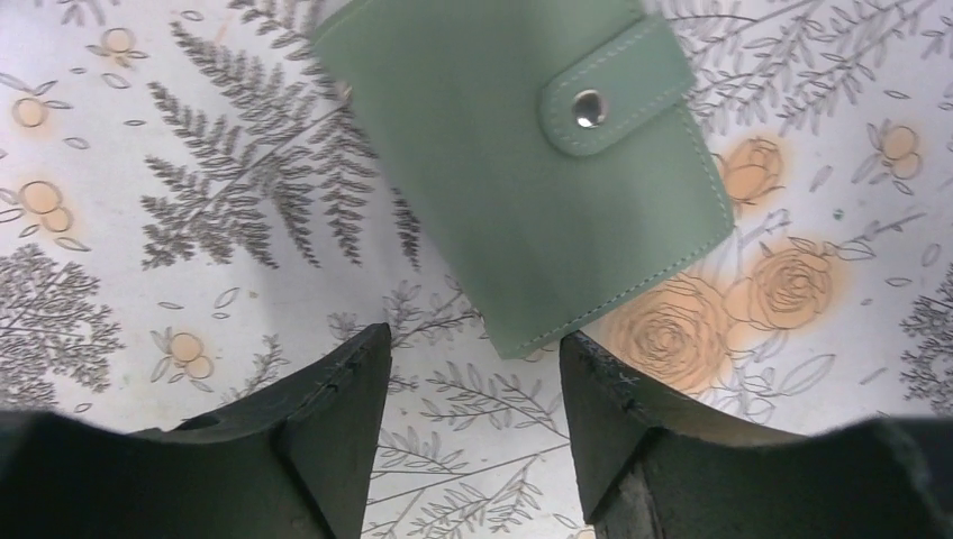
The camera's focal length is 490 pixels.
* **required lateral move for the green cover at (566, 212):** right
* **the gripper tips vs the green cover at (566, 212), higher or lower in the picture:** lower
